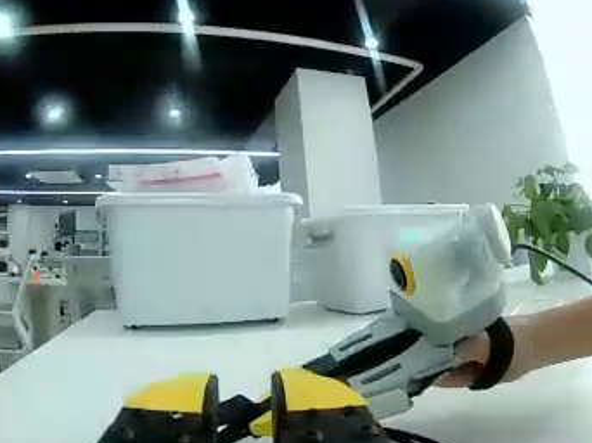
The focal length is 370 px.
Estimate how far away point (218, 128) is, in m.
5.000
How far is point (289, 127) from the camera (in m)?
3.446
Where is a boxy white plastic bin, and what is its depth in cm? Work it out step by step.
Pixel: (196, 258)
Edges: (111, 260), (289, 260)
Size in the image = 289 - 111 = 178 px
Physical size: about 37.6 cm
Distance from the camera = focal length * physical size / size in the image = 370 * 37.6 / 178 = 78.2 cm
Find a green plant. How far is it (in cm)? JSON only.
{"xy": [554, 210], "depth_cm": 70.0}
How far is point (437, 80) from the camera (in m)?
3.365
